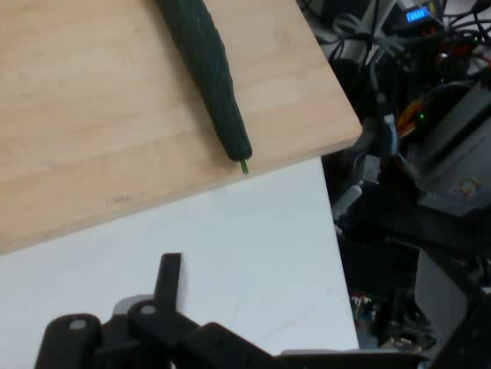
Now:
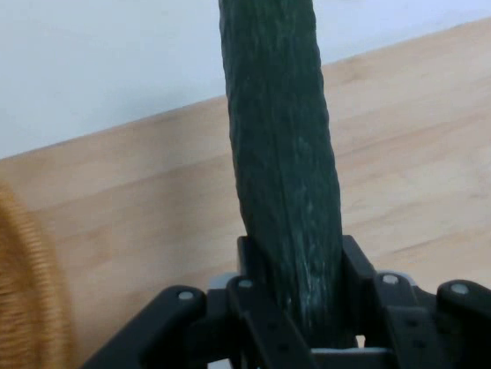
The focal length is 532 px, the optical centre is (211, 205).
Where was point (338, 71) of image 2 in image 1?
out of view
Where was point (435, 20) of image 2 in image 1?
out of view
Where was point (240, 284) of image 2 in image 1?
on the gripper
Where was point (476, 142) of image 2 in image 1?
out of view
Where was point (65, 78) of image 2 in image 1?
out of view
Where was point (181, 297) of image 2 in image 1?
on the gripper
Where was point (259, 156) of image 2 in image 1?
out of view
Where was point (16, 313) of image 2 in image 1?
out of view
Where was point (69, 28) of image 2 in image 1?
out of view
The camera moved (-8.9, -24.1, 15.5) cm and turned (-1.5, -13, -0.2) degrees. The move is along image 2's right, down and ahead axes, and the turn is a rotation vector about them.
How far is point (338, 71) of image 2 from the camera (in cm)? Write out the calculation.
Match in image 1: out of view, so can't triangulate
Estimated depth: about 38.0 cm
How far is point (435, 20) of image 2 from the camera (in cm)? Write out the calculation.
Match in image 1: out of view, so can't triangulate
Estimated depth: about 39.7 cm
